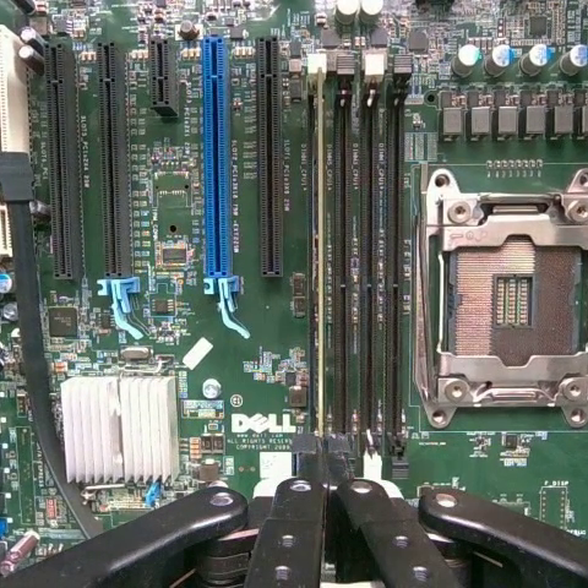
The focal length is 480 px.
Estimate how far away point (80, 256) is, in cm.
19.6
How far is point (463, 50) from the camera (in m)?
0.181
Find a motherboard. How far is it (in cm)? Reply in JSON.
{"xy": [322, 217], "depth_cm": 18.9}
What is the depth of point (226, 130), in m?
0.185
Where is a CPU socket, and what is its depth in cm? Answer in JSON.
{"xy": [513, 272], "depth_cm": 19.0}
